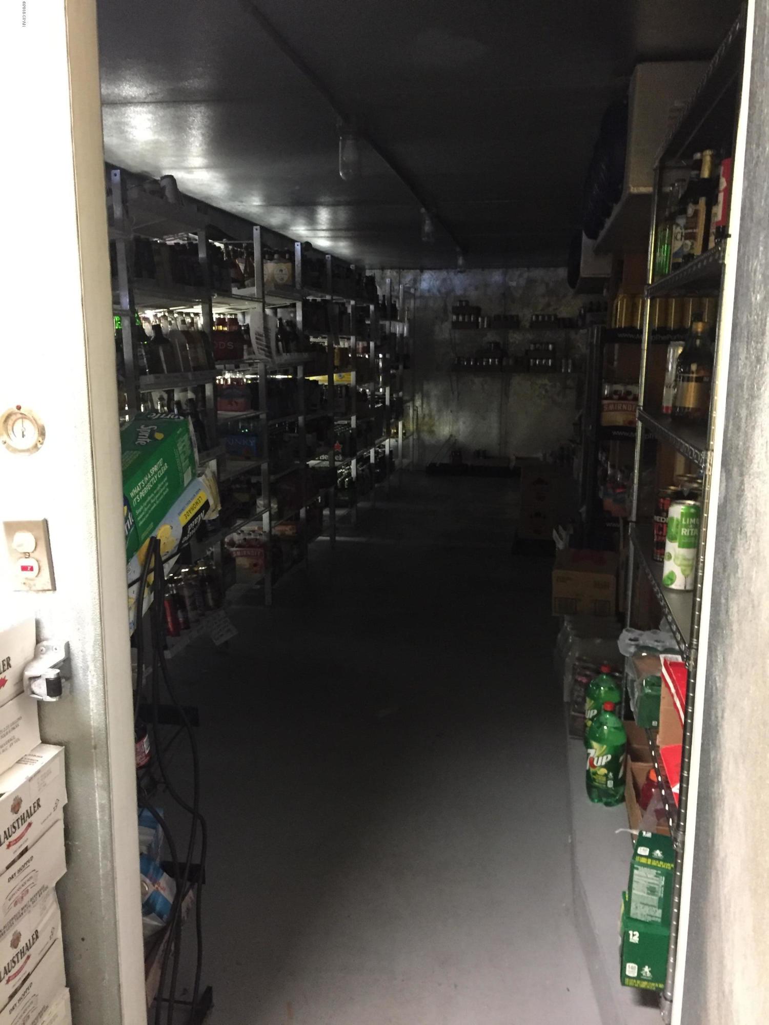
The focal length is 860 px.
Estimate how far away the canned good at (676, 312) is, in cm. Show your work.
Edges: (676, 297), (674, 331)
True size ≈ 14.3 cm
Size in pixels = √((676 - 674)² + (331 - 297)²) = 34 px
Distance = focal length · true size / size in pixels = 860 · 14.3 / 34 = 361.7 cm
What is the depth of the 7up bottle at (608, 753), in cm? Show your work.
Edges: (608, 701), (605, 806)
True size ≈ 31.7 cm
Size in pixels = √((608 - 605)² + (806 - 701)²) = 105 px
Distance = focal length · true size / size in pixels = 860 · 31.7 / 105 = 259.6 cm
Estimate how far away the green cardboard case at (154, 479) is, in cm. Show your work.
Edges: (139, 413), (144, 544)
True size ≈ 26.7 cm
Size in pixels = √((144 - 139)² + (544 - 413)²) = 131 px
Distance = focal length · true size / size in pixels = 860 · 26.7 / 131 = 175.3 cm
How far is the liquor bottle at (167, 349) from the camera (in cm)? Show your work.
Edges: (154, 324), (170, 374)
True size ≈ 21.6 cm
Size in pixels = √((170 - 154)² + (374 - 324)²) = 52 px
Distance = focal length · true size / size in pixels = 860 · 21.6 / 52 = 357.2 cm
